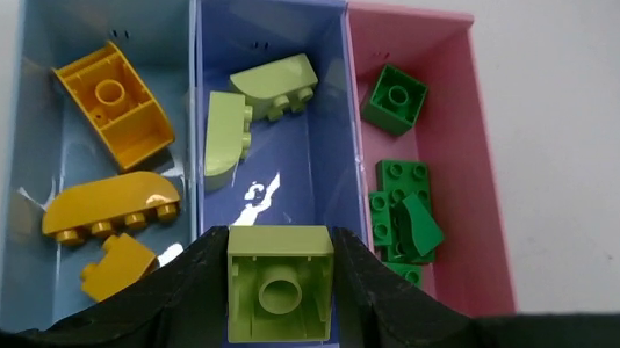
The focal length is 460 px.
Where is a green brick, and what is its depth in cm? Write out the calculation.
Pixel: (393, 106)
Edges: (381, 128), (409, 77)
Apparent size = sqrt((409 - 381)^2 + (128 - 77)^2) = 58 px
True size: about 3.7 cm
Depth = focal length * true size / apparent size = 460 * 3.7 / 58 = 29.3 cm
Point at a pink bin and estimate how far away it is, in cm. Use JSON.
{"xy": [426, 44], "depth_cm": 26.5}
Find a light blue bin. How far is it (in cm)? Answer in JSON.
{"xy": [73, 12], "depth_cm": 21.7}
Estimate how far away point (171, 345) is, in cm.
7.7
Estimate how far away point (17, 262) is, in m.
0.181
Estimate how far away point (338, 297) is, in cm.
11.8
